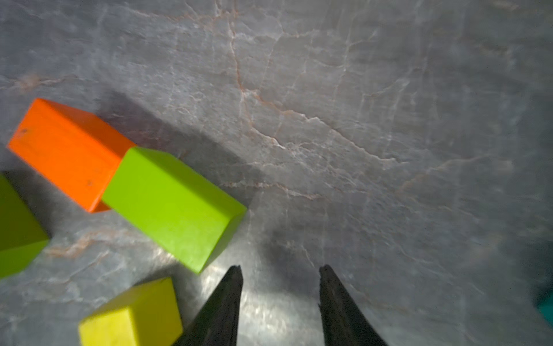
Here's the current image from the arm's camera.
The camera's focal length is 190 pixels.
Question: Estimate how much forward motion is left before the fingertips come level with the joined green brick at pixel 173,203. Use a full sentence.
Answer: To be level with the joined green brick at pixel 173,203, the gripper must still advance 0.008 meters.

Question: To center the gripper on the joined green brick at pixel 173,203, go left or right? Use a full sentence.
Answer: The lateral correction needed for the joined green brick at pixel 173,203 is to the left.

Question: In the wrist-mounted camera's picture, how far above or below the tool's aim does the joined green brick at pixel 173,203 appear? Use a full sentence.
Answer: Relative to where the jaws point in the wrist view, the joined green brick at pixel 173,203 is 0.036 meters up.

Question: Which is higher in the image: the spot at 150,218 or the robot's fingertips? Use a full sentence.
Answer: In the image, the spot at 150,218 appears higher than the robot's fingertips.

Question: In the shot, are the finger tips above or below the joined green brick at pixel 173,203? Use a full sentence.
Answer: The finger tips appear below the joined green brick at pixel 173,203 in the shot.

